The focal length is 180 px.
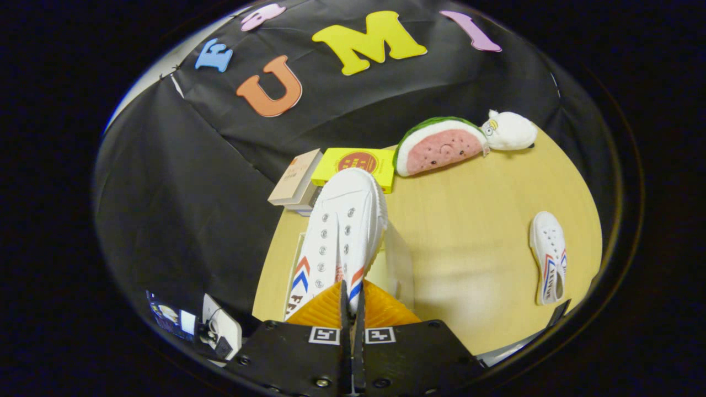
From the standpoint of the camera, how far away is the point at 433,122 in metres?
0.425

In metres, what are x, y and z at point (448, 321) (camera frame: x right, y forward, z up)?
(0.178, 0.234, -0.270)

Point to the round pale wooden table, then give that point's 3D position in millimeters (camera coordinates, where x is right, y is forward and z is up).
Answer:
(474, 220), at (275, 355, -51)

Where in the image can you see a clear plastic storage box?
[398, 259]

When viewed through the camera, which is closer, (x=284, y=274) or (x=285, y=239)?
(x=284, y=274)

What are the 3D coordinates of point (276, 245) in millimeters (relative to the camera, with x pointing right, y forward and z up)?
(-326, 636, -195)

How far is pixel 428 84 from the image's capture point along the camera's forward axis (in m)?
0.495

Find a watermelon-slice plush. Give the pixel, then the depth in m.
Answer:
(438, 146), 0.429 m

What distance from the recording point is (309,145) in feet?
2.701

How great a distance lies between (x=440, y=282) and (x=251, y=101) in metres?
1.090

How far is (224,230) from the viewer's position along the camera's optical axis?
2.452ft

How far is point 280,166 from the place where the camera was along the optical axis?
93.6 centimetres

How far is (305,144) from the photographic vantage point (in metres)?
0.818

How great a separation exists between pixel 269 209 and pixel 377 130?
78.9 centimetres

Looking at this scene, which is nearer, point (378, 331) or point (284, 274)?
point (378, 331)

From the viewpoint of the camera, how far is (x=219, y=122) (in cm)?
67.4

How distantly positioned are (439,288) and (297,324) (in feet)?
1.091

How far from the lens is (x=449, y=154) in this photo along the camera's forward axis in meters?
0.436

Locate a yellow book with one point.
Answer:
(360, 162)

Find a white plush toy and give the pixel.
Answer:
(510, 131)

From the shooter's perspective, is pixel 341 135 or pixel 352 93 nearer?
pixel 352 93

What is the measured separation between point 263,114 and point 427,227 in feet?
2.955
